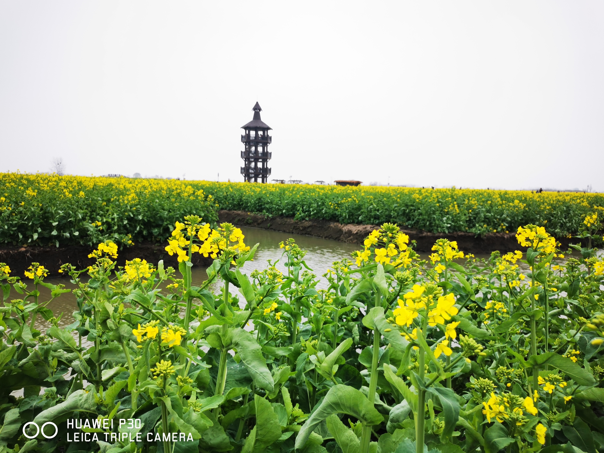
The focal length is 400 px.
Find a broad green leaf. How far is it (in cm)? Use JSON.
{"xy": [340, 406], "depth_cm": 72.6}
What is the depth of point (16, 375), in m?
0.903
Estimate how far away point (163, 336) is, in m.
0.730
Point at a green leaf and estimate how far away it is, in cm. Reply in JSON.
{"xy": [563, 367], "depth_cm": 82.2}
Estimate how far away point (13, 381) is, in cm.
90.7
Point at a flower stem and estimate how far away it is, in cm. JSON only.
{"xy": [223, 357], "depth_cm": 80.2}
